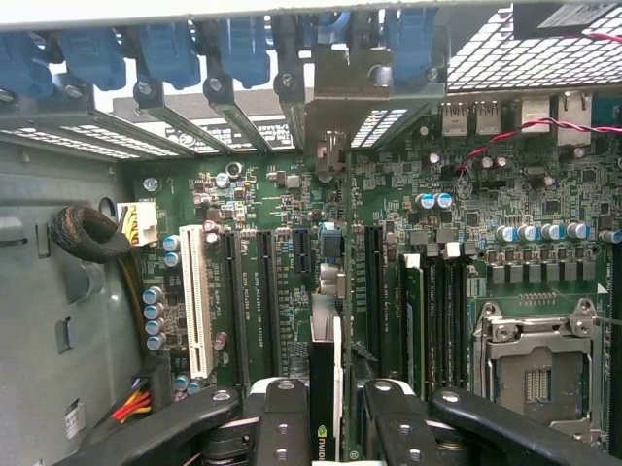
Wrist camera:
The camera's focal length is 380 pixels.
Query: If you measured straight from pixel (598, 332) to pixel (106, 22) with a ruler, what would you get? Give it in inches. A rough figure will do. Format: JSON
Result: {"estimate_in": 11}
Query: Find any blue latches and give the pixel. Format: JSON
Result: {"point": [166, 49]}
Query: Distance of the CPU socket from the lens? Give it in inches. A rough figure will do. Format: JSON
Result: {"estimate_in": 9}
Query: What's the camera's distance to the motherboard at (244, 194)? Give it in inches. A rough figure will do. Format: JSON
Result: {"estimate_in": 9}
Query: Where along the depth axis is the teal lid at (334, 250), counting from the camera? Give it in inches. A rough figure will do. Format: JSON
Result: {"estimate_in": null}
